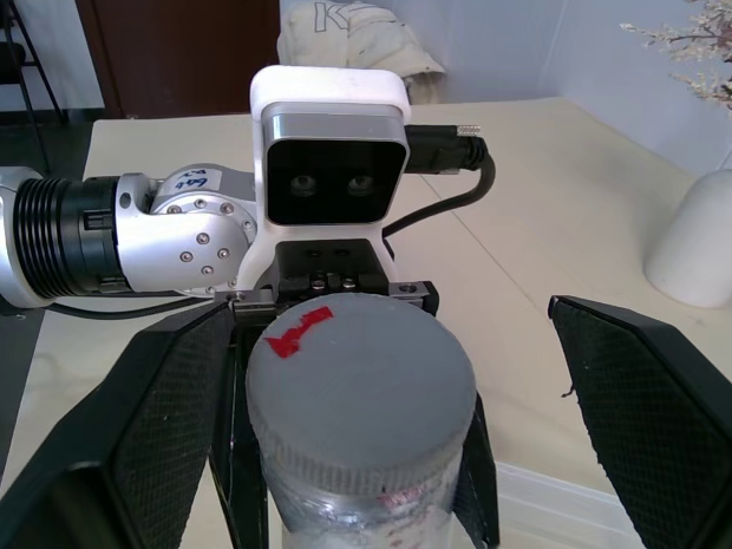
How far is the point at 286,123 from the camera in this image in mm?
122

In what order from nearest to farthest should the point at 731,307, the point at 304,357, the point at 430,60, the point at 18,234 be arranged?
1. the point at 304,357
2. the point at 18,234
3. the point at 731,307
4. the point at 430,60

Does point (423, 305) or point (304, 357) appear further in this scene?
point (423, 305)

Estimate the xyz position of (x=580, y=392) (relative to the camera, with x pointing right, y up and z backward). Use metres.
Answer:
(0.043, -0.024, -0.094)

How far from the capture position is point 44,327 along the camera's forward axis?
13.97 inches

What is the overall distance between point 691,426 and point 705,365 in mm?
11

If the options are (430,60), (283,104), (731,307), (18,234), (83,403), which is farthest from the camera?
(430,60)

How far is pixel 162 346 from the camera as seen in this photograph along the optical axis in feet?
0.234

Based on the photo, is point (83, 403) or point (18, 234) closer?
point (83, 403)

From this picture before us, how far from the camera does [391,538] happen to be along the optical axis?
8.8 cm

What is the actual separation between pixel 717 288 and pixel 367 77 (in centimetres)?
44.4

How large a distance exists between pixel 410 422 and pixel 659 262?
476 mm

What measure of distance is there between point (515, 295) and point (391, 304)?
0.360 metres

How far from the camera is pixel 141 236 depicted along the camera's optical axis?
19.4 centimetres

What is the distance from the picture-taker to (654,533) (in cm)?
7.1

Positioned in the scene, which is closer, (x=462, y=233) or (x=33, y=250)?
(x=33, y=250)

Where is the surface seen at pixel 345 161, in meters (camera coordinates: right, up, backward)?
(-0.006, 0.032, -0.131)

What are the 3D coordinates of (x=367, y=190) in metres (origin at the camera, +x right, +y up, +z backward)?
(0.000, 0.026, -0.145)

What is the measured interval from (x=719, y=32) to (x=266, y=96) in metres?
0.342

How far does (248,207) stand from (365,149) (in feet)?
0.301

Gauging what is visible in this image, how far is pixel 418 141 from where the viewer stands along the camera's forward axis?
150 millimetres

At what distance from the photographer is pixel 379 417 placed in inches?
3.16

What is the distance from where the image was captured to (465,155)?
0.159 meters
